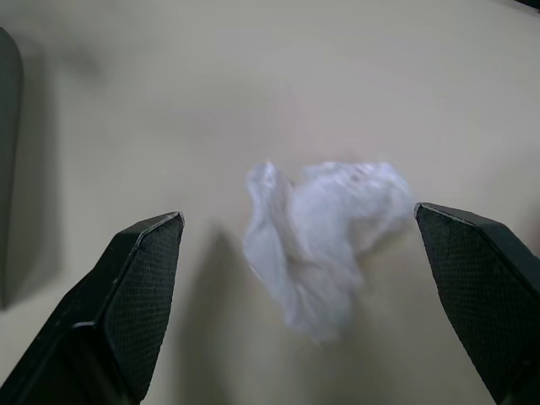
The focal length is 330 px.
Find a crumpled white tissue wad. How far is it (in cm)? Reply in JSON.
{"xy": [325, 237], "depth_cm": 10.2}
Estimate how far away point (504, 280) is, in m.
0.062
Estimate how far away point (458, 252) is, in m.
0.077
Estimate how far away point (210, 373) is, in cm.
9.4
